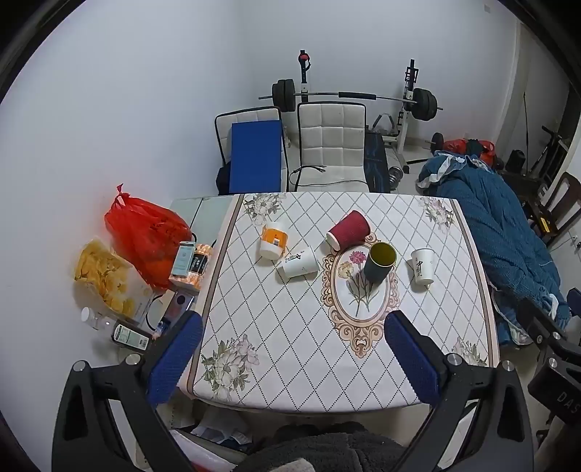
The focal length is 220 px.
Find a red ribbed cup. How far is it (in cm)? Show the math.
Pixel: (352, 230)
Opposite edges: (339, 222), (357, 242)
Apparent size = sqrt((357 - 339)^2 + (242 - 222)^2) = 27 px
Real size ≈ 7.9 cm
Depth = focal length * real size / apparent size = 220 * 7.9 / 27 = 64.4 cm
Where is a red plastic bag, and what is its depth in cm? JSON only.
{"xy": [148, 233], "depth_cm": 56.7}
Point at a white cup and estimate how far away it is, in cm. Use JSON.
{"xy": [422, 257], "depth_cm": 54.6}
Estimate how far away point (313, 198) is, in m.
0.79
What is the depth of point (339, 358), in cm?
48.6
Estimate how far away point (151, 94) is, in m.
0.59
